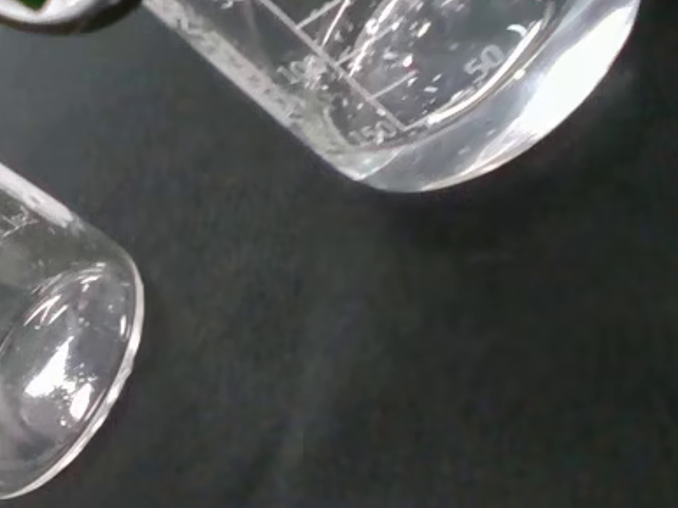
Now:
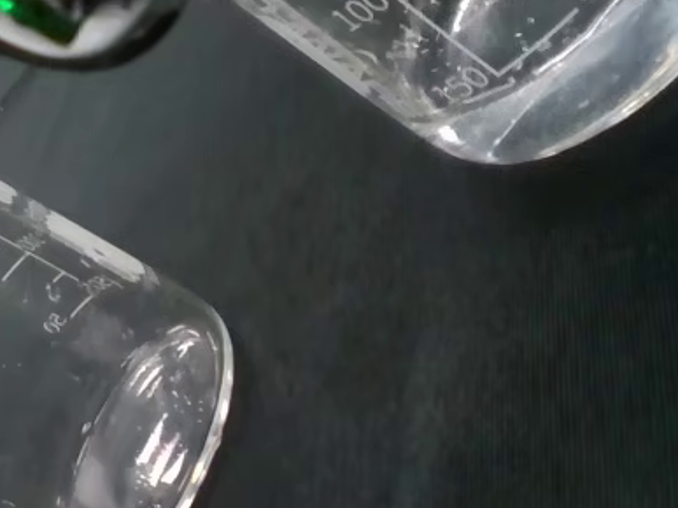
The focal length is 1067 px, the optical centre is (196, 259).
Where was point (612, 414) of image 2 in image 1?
[464, 381]
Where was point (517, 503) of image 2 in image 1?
[387, 442]
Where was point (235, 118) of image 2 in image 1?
[142, 70]
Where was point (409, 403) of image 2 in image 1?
[302, 355]
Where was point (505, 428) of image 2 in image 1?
[381, 383]
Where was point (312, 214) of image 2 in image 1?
[219, 178]
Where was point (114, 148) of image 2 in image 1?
[10, 72]
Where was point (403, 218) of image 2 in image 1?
[303, 197]
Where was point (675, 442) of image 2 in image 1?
[508, 407]
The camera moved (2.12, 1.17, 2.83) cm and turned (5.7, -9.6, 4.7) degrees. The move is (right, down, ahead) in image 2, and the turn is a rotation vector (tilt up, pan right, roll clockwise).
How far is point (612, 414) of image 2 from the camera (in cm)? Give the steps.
In image 1: (464, 381)
Lens distortion: small
With the camera's turn undone = (464, 381) rotated by (-5.7, 9.6, -4.7) degrees = (685, 469)
Parallax in x = 685 − 612 = 73 px
Pixels from centre = 685 − 196 = 489 px
Depth = (focal length × move right − pixels from centre × move ahead) / parallax = (1067 × 2.12 − 489 × 2.83) / 73 = (2262.04 − 1383.87) / 73 = 878.17 / 73 = 12.0 cm
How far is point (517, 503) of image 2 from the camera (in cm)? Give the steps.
In image 1: (387, 442)
Lens distortion: small
With the camera's turn undone = (387, 442) rotated by (-5.7, 9.6, -4.7) degrees = (606, 540)
Parallax in x = 606 − 517 = 89 px
Pixels from centre = 606 − 196 = 410 px
Depth = (focal length × move right − pixels from centre × move ahead) / parallax = (1067 × 2.12 − 410 × 2.83) / 89 = (2262.04 − 1160.3) / 89 = 1101.74 / 89 = 12.4 cm
